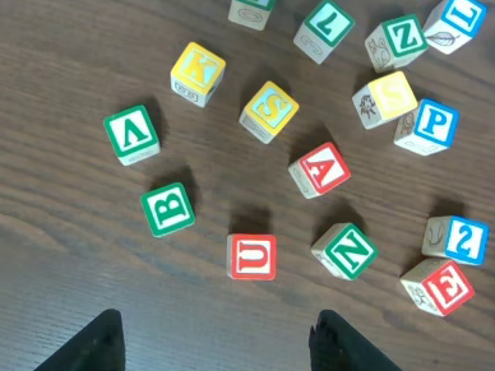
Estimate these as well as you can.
Q1. Please find the distance between the yellow block at x=272, y=106 and the gripper's fingertips.
A) 15.5 centimeters
B) 10.7 centimeters
C) 32.4 centimeters
D) 22.4 centimeters
A1. D

Q2. Please find the distance between the cube at x=199, y=68 and the gripper's fingertips.
A) 4.9 centimeters
B) 2.2 centimeters
C) 10.6 centimeters
D) 23.2 centimeters
A2. D

